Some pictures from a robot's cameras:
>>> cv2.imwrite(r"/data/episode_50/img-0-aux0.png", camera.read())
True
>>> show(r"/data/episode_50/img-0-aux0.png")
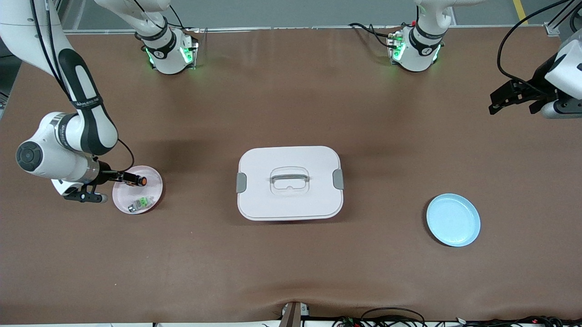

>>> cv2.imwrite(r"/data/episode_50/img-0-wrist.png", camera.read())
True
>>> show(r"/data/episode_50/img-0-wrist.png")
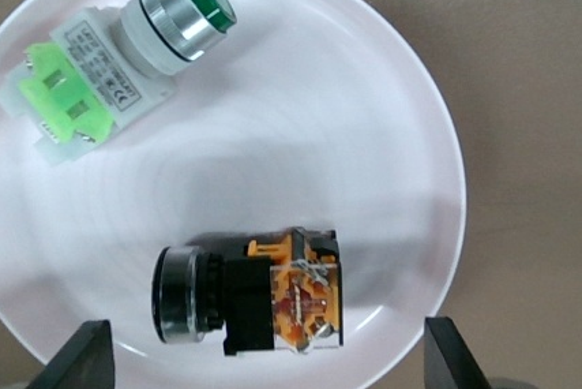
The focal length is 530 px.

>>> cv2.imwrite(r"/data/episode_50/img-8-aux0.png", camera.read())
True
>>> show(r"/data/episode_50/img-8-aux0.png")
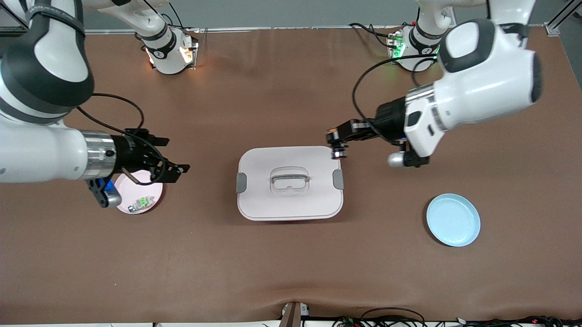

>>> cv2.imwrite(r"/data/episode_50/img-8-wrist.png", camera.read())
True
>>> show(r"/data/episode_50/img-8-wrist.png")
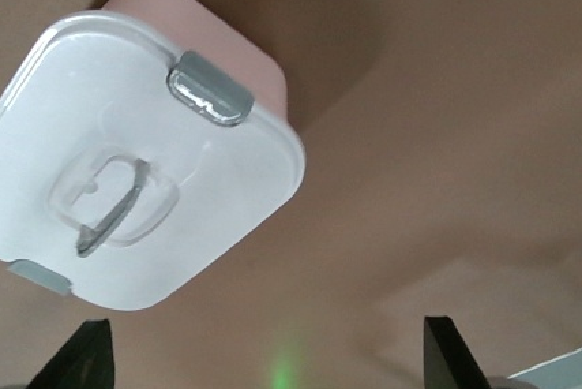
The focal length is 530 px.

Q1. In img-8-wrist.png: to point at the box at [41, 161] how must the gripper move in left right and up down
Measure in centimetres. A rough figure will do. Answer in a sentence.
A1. Correction is 21 cm left and 0 cm up.

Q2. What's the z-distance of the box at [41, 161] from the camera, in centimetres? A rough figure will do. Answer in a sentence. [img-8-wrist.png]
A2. That's 45 cm.

